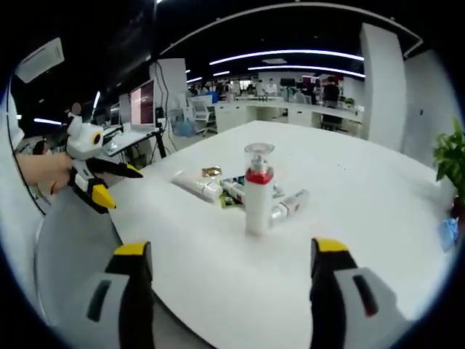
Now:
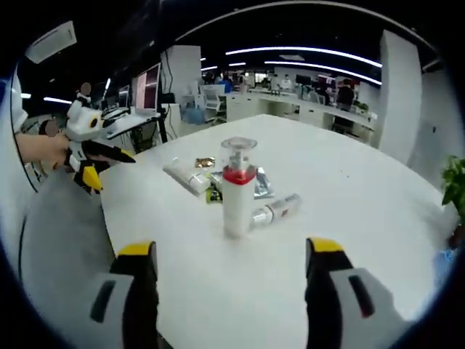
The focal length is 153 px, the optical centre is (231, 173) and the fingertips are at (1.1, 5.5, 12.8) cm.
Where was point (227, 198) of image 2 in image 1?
[248, 199]
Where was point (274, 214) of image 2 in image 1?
[289, 209]
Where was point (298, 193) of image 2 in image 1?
[306, 189]
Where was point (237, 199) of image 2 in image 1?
[258, 199]
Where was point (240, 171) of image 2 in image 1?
[261, 172]
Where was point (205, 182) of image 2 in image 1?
[218, 190]
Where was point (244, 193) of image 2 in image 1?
[265, 192]
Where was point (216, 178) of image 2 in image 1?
[228, 185]
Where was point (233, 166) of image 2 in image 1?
[255, 169]
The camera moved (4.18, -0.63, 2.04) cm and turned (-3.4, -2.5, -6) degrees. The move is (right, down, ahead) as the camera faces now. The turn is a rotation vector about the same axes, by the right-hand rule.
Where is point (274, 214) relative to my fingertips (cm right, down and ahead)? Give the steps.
Same point in image 1: (289, 209)
Lens distortion: too large to triangulate
Estimated depth ≈ 26.7 cm
Right of the camera ≈ 8.1 cm
Down from the camera ≈ 7.5 cm
From the fingertips = (right, down, depth) - fingertips = (8.1, 7.5, 26.7) - (1.1, 5.5, 12.8) = (7.0, 2.0, 13.9) cm
Between the fingers? no
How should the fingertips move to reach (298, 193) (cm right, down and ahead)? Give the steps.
Same point in image 1: (306, 189)
Lens distortion: too large to triangulate
Estimated depth ≈ 34.5 cm
Right of the camera ≈ 16.6 cm
Down from the camera ≈ 5.0 cm
From the fingertips = (right, down, depth) - fingertips = (16.6, 5.0, 34.5) - (1.1, 5.5, 12.8) = (15.5, -0.5, 21.7) cm
Between the fingers? no
